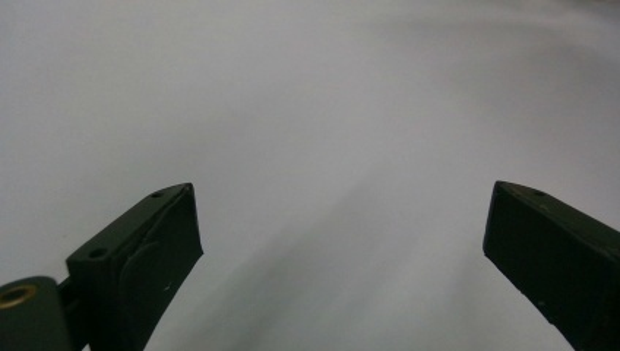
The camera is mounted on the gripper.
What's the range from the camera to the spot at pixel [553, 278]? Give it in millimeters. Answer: 71 millimeters, roughly.
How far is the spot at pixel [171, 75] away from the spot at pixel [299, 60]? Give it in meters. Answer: Approximately 0.080 meters.
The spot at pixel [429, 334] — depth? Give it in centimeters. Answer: Maybe 13.4 centimeters.
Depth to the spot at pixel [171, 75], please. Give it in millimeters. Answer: Roughly 193 millimeters from the viewpoint.
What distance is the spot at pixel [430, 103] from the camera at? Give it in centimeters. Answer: It's roughly 20.1 centimeters from the lens.
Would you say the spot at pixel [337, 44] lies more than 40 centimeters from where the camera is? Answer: Nope
